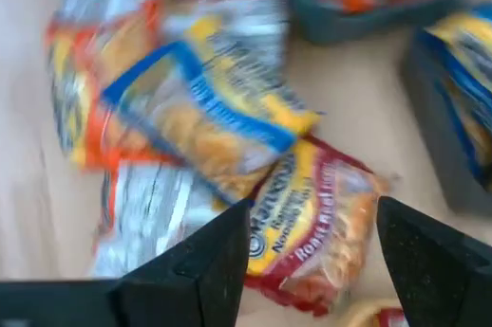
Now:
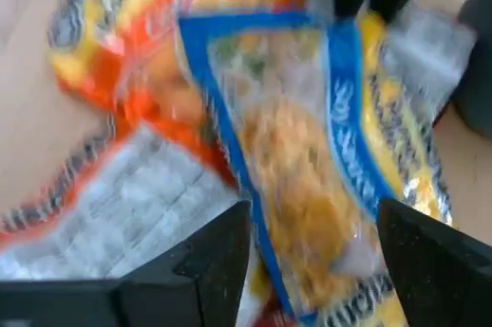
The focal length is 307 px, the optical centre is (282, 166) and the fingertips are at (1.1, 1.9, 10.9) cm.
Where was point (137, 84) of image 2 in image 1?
[108, 144]
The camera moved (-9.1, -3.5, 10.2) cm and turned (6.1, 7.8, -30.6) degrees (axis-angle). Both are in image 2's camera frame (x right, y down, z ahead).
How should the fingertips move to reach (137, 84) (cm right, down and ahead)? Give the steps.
Match in image 1: (108, 144)
Lens distortion: small
Without the rotation = (108, 144) rotated by (-6.1, -7.8, 30.6) degrees = (84, 72)
Disparity in x = 84 - 137 = -53 px
Pixels from centre = 84 - 282 = -198 px
Depth = (focal length * move right - pixels from centre * move ahead) / disparity = (307 * (-9.1) - (-198) * 10.2) / (-53) = (-2793.7 - (-2019.6)) / (-53) = -774.1 / (-53) = 14.6 cm
Right of the camera = (x - centre x) * depth / focal length = (137 - 282) * 14.6 / 307 = -6.9 cm
Down from the camera = (y - centre y) * depth / focal length = (84 - 166) * 14.6 / 307 = -3.9 cm
From the fingertips = (right, down, depth) - fingertips = (-6.9, -3.9, 14.6) - (1.1, 1.9, 10.9) = (-8.0, -5.8, 3.7) cm
If I closed now, would that point be between the fingertips? no
